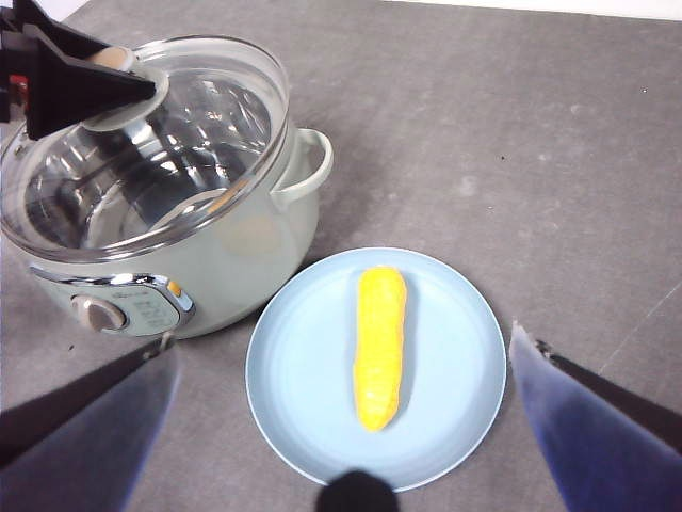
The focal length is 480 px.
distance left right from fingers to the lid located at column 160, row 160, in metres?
0.183 metres left, roughly.

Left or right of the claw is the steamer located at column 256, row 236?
I'm going with left.

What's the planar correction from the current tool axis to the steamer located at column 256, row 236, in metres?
The gripper should go 0.069 metres left and 0.045 metres down.

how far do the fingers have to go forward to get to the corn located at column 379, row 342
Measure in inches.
Roughly 7.7 inches ahead of the tips.

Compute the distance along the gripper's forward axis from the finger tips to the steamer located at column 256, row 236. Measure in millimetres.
It's 225 millimetres.

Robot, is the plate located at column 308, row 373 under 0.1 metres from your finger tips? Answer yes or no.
No.

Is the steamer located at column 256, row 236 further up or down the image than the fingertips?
In the image, the steamer located at column 256, row 236 appears further up.

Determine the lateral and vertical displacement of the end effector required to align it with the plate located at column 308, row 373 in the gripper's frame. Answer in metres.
To line the gripper up with the plate located at column 308, row 373 in its own frame, it should move 0.033 metres left and 0.158 metres down.

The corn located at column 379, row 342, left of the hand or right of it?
Easy: right.

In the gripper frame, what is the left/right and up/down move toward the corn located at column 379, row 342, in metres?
To line the gripper up with the corn located at column 379, row 342 in its own frame, it should move 0.023 metres right and 0.120 metres down.

